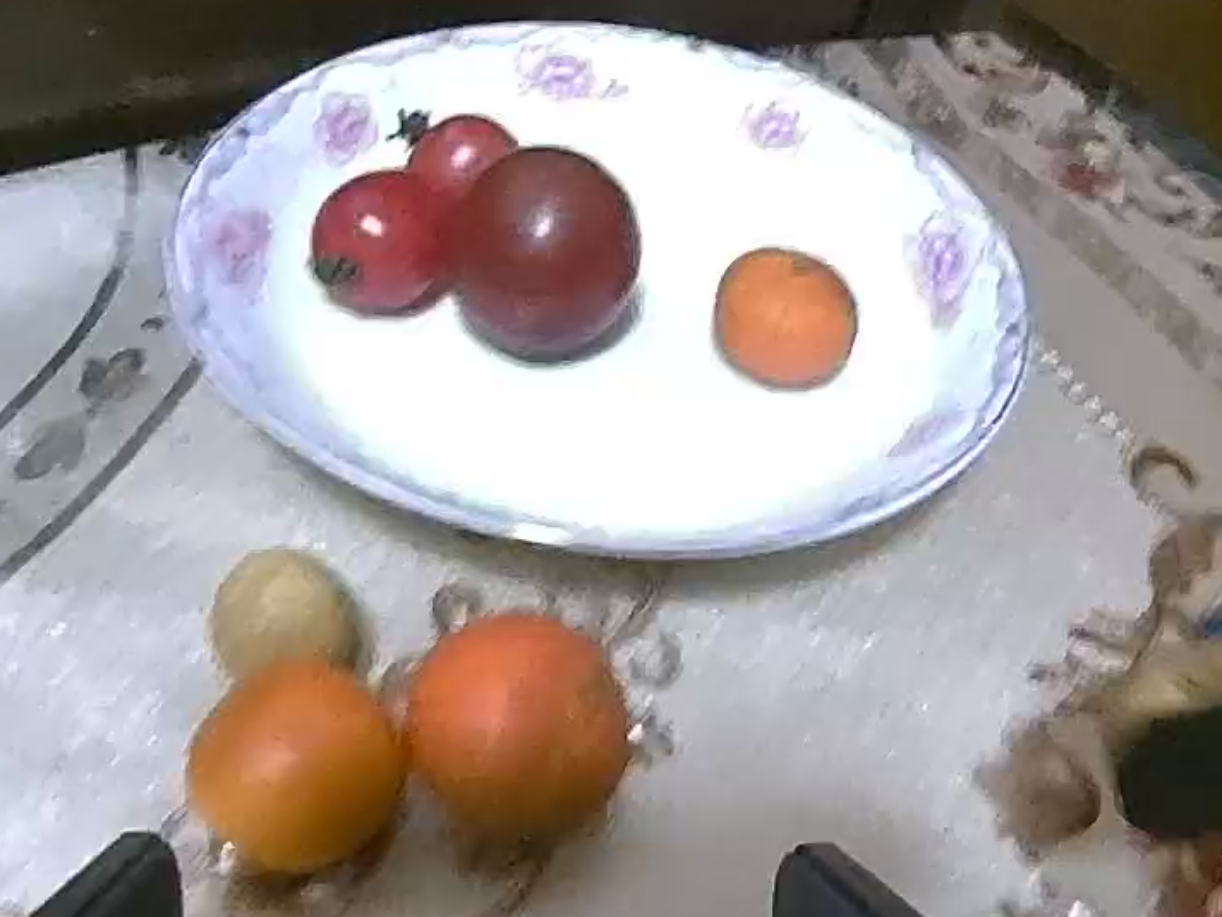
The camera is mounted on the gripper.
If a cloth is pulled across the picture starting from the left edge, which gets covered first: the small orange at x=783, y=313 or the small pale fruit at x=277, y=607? the small pale fruit
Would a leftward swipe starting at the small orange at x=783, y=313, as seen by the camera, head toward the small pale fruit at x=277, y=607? yes
